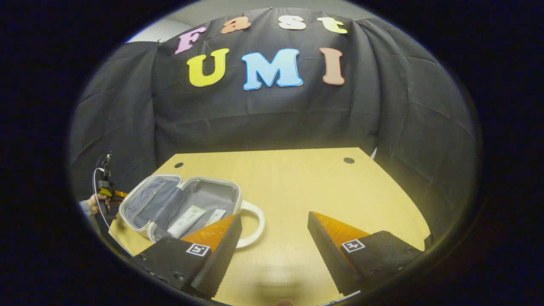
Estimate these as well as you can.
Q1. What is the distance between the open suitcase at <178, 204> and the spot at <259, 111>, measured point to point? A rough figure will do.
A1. 68 centimetres

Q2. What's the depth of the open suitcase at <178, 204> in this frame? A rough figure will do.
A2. 32 centimetres

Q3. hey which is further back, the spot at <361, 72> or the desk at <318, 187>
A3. The spot at <361, 72>

